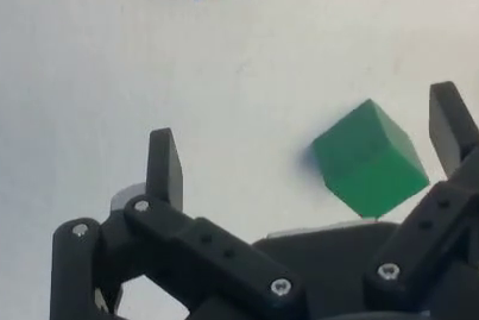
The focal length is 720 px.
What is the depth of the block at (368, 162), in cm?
48.2
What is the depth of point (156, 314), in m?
0.620
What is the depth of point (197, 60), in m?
0.452
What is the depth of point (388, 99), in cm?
48.3
